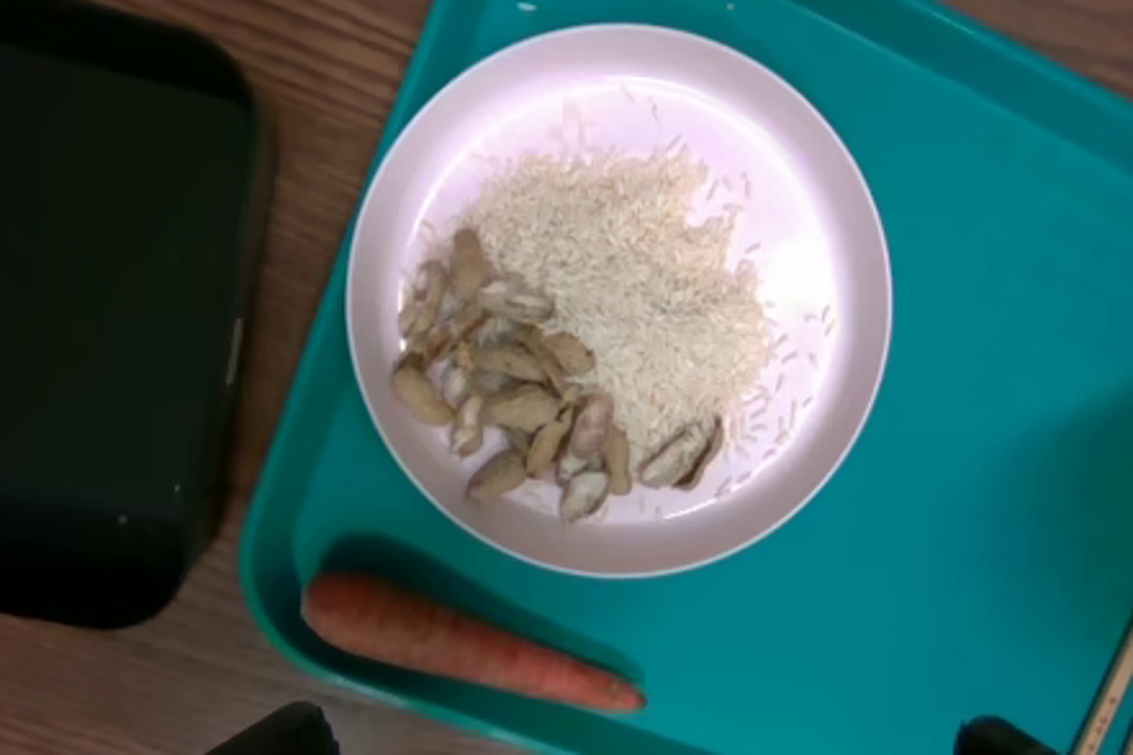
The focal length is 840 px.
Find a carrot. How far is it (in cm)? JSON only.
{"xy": [384, 622], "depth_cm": 28.7}
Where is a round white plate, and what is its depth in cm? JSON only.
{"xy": [630, 88], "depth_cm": 28.6}
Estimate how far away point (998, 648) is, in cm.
34.2
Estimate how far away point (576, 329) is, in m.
0.288
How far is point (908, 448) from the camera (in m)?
0.325
